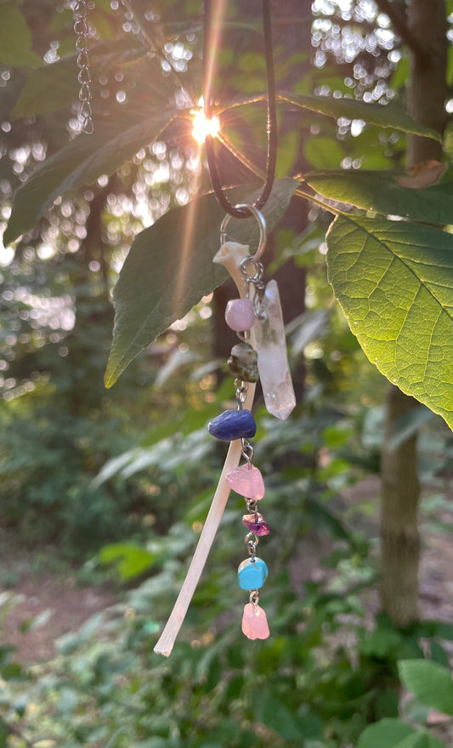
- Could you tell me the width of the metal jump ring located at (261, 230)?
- around 1.2 cm
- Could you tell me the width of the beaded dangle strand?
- around 1.0 cm
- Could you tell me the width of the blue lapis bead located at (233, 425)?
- around 0.7 cm
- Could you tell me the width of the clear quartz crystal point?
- around 0.7 cm
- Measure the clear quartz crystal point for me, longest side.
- around 3.3 cm
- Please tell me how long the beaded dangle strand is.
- around 10.1 cm
